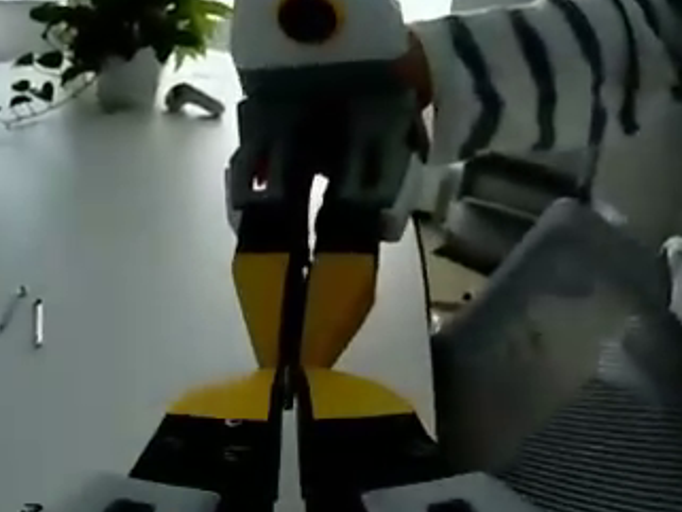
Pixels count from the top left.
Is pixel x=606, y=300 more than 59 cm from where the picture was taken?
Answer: nope
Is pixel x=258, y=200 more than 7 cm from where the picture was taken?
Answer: yep
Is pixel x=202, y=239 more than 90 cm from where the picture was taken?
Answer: nope
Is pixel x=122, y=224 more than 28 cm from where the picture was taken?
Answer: yep
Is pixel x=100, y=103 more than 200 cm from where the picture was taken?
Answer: nope
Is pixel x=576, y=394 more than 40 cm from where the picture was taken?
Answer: nope
